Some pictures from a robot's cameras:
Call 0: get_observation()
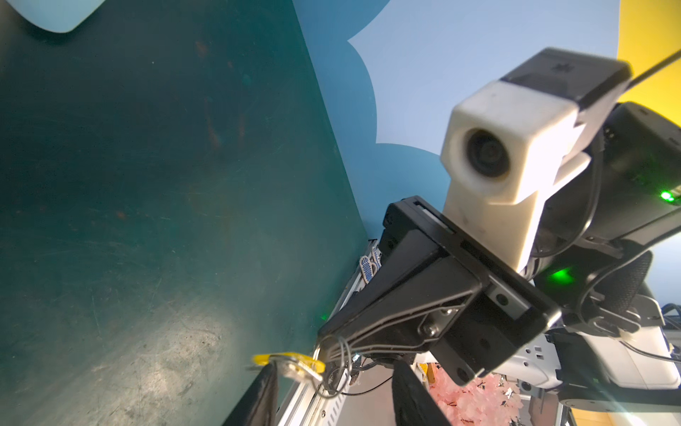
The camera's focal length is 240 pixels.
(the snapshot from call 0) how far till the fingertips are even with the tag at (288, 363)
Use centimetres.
1.5 cm

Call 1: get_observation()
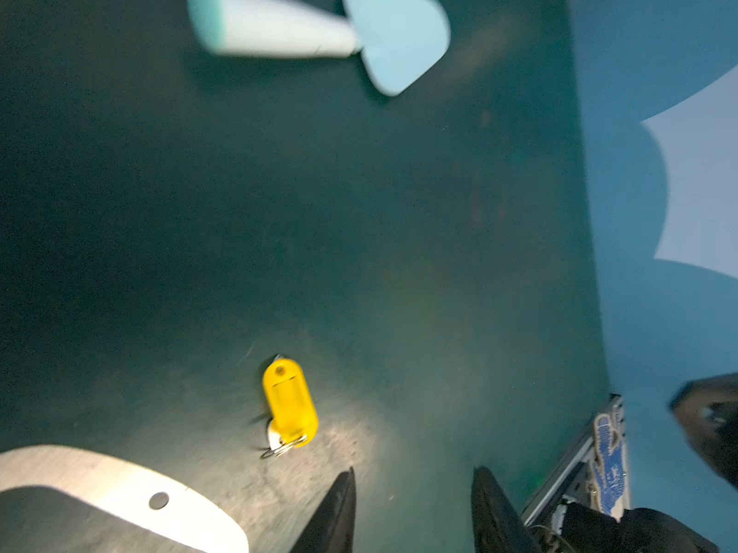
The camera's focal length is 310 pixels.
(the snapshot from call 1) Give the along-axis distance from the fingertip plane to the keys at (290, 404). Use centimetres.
8.1 cm

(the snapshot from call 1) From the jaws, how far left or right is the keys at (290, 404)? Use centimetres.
left 7.1 cm

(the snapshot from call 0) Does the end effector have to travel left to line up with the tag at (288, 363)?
yes

